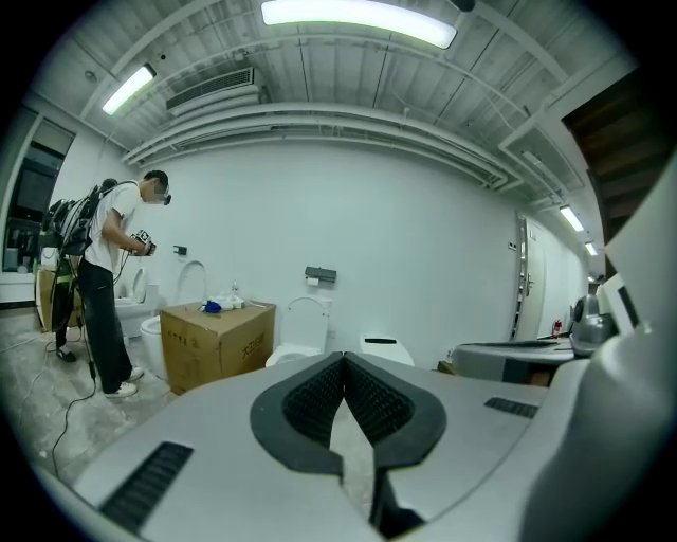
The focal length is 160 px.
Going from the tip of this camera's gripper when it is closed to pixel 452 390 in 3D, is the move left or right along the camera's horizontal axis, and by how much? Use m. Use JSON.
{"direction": "right", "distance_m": 0.044}

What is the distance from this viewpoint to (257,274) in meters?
1.504

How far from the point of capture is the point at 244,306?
4.269 ft

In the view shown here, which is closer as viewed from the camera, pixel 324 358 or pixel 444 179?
pixel 324 358

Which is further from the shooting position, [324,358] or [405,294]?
[405,294]

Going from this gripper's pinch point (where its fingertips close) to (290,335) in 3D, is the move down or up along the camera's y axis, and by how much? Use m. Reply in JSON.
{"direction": "down", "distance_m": 0.454}

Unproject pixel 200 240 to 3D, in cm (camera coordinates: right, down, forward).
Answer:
(-162.3, -35.9, 148.8)

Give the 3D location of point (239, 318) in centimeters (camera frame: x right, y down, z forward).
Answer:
(-70.9, 32.6, 99.1)

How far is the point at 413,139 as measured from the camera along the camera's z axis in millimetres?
1274

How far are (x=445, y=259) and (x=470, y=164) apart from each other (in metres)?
1.299

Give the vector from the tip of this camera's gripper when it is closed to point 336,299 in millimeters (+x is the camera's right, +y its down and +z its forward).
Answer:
(-44, 211, 1419)

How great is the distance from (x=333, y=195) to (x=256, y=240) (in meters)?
0.911

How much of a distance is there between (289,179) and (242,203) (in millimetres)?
571

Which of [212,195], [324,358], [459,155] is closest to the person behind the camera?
[324,358]

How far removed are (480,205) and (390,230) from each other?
54.42 inches

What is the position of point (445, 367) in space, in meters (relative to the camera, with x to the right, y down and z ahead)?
(1.143, 1.047, 1.400)

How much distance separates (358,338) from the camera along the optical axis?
1533mm

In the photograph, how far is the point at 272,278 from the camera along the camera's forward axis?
4.951 feet

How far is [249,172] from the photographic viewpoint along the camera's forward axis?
1.506m

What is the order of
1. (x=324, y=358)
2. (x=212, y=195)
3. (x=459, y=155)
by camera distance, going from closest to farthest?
(x=324, y=358)
(x=459, y=155)
(x=212, y=195)

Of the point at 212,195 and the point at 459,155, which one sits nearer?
the point at 459,155

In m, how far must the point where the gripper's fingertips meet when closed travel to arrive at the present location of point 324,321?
1.165

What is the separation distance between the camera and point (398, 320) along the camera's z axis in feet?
5.063

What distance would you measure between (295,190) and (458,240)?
1.880 metres

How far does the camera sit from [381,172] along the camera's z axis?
1.548 meters

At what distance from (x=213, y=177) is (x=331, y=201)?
1559mm

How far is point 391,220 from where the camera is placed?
5.071 feet
